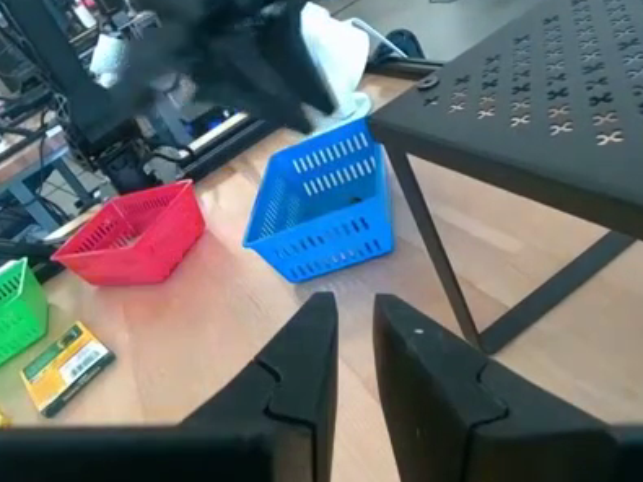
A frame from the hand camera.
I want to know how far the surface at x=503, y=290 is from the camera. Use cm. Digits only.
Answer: 32.6
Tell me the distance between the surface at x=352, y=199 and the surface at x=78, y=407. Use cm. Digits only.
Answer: 29.4
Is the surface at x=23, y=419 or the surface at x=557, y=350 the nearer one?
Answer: surface at x=557, y=350
